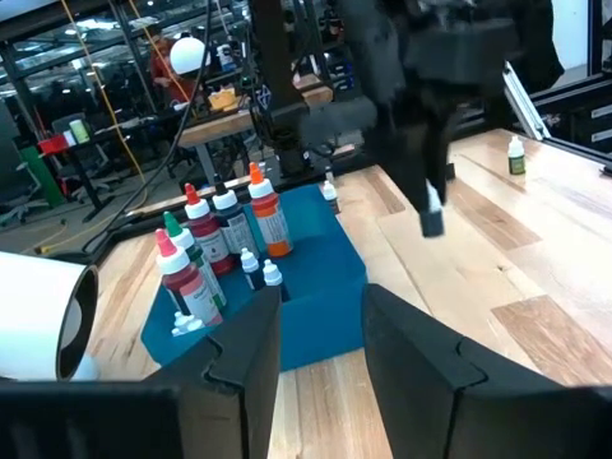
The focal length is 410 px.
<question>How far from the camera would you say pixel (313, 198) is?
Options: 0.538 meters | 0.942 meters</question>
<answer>0.538 meters</answer>
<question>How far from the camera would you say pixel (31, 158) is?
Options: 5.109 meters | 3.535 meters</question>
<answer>3.535 meters</answer>
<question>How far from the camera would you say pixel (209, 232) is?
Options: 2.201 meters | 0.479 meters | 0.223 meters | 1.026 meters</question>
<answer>0.479 meters</answer>
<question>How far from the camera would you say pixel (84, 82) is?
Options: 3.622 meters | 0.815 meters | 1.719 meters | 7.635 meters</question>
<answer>3.622 meters</answer>
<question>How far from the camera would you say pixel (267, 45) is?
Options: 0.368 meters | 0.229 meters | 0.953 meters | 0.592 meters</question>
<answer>0.592 meters</answer>
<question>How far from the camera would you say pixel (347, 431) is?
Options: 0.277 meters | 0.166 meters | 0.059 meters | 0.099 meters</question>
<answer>0.277 meters</answer>
